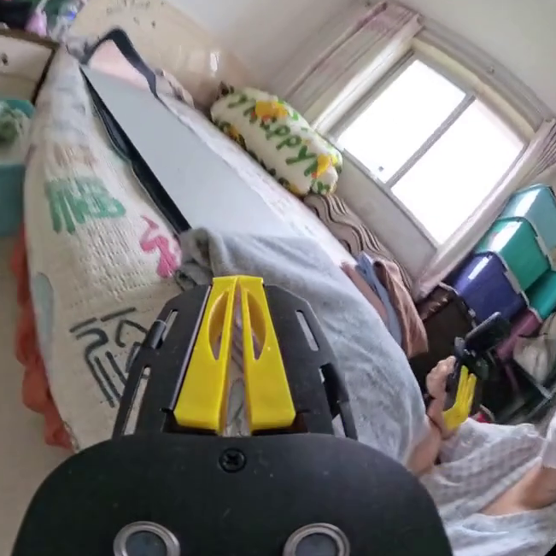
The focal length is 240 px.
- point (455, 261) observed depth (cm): 177
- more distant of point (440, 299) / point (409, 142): point (409, 142)
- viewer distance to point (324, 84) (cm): 214
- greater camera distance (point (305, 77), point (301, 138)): point (305, 77)
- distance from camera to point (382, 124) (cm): 234
